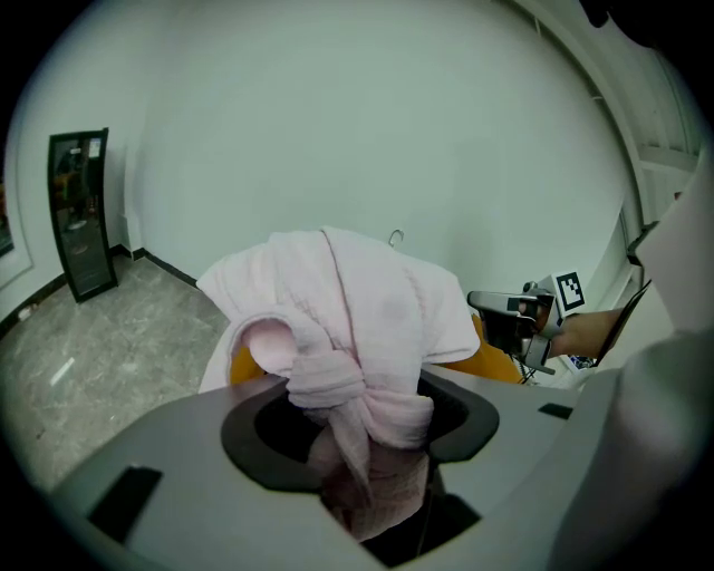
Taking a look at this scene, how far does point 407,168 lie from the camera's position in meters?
0.624

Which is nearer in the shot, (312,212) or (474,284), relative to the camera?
(312,212)

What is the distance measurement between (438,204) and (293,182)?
663mm

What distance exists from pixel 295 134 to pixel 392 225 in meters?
0.604

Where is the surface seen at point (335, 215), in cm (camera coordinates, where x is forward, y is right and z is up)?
(72.5, -10.4, 31.7)

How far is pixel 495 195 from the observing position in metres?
0.635

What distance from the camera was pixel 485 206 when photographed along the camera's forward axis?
665 millimetres

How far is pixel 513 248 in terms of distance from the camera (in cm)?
74.1

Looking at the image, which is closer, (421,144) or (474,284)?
(421,144)

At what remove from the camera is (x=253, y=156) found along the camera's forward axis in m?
0.596

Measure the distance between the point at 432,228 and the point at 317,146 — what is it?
24.85 inches

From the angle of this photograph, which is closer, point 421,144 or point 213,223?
point 421,144

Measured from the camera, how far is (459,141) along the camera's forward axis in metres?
0.545

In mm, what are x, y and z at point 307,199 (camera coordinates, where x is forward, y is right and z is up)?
(693, -229, 392)

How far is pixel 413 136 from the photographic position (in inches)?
21.98

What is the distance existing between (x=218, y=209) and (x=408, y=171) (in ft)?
3.197

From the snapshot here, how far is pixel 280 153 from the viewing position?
0.598 meters
